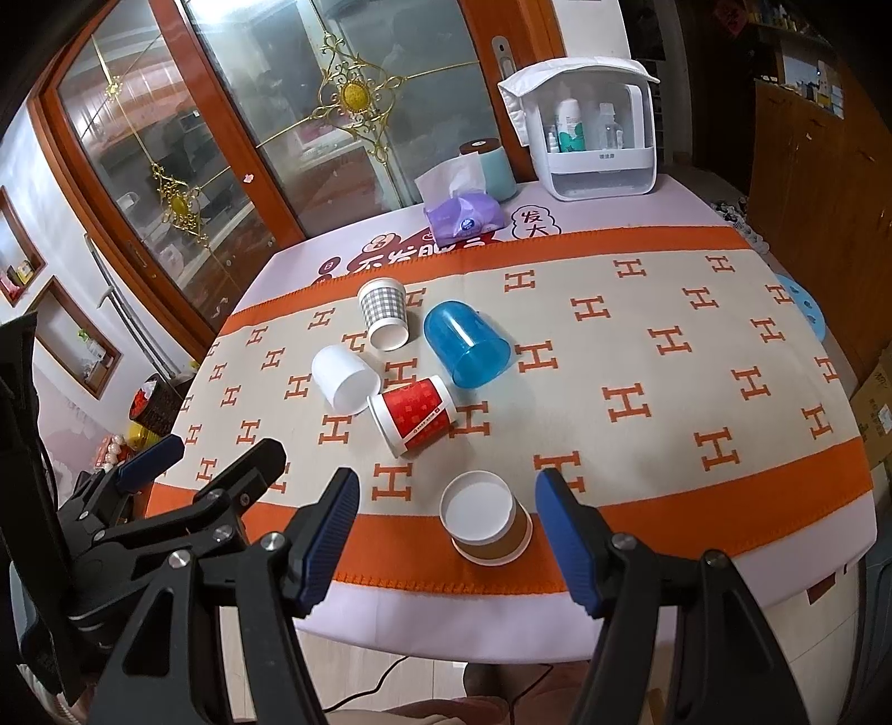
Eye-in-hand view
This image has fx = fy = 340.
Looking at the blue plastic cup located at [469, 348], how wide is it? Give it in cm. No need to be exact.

7 centimeters.

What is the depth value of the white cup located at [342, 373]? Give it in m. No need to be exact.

0.39 meters.

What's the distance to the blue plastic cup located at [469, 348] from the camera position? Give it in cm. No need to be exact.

35 centimeters.

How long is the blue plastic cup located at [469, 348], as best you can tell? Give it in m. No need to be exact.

0.11 meters.

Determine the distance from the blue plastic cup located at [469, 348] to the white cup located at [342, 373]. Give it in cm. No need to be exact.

15 centimeters.

